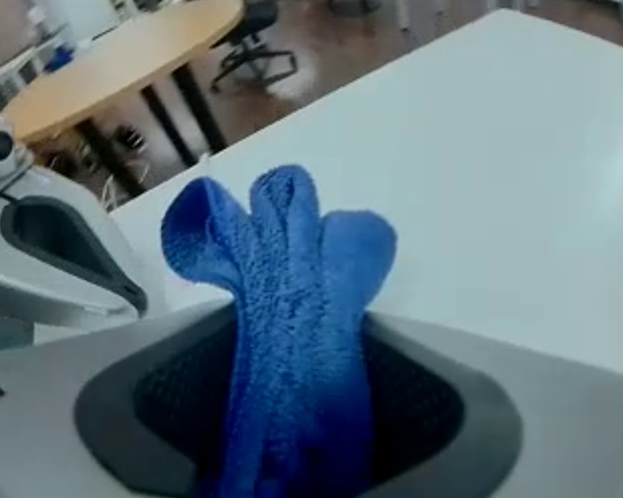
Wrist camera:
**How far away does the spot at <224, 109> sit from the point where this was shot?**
The range from the camera to the spot at <224, 109> is 1.830 m.

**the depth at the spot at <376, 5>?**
The spot at <376, 5> has a depth from the camera of 2.333 m.

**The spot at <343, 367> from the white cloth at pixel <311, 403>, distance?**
The camera can't see the white cloth from here.

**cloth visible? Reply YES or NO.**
YES

